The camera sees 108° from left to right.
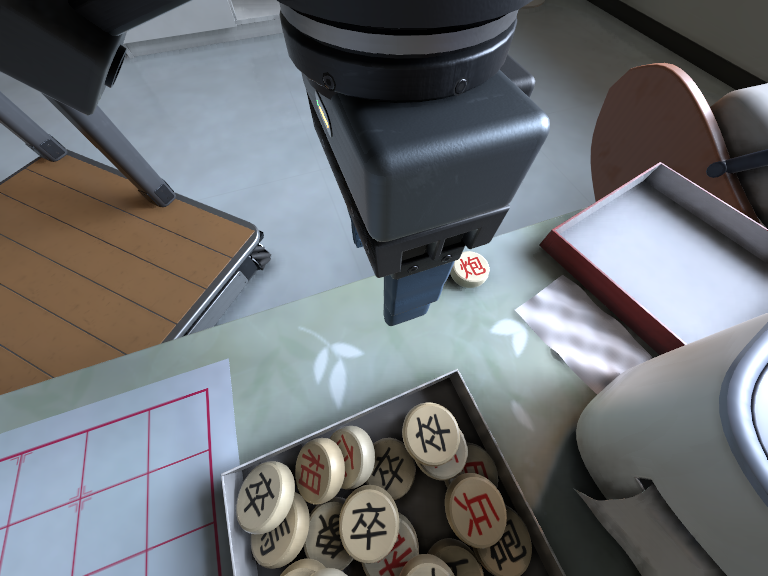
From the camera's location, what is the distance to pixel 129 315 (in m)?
0.591

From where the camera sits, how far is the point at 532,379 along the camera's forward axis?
0.839 ft

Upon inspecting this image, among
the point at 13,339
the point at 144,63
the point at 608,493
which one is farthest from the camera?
the point at 144,63

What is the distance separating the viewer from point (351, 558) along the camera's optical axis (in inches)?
7.36

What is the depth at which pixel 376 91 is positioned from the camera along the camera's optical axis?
2.61 inches

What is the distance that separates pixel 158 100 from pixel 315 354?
1.537 meters

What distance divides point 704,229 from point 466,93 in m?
0.446

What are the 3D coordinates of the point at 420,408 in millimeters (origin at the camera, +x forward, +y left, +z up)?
(202, -26, -87)

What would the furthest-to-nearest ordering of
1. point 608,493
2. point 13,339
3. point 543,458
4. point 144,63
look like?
1. point 144,63
2. point 13,339
3. point 543,458
4. point 608,493

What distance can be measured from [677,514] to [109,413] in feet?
1.316

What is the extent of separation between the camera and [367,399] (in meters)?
0.247

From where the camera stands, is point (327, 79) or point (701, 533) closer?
point (327, 79)

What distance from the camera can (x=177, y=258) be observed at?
0.656m

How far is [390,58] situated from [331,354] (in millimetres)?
238

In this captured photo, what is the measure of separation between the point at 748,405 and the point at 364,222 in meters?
0.174

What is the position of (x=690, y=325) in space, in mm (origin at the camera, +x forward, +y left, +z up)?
(278, -305, -37)

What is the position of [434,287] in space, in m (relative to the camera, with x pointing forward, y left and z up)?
(0.143, -0.026, 0.000)

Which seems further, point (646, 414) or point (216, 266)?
point (216, 266)

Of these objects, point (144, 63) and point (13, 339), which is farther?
point (144, 63)

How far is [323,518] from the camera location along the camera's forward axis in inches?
7.72

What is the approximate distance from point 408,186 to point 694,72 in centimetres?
213.8

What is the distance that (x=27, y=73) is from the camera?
67 mm

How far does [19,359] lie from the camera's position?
0.547 m
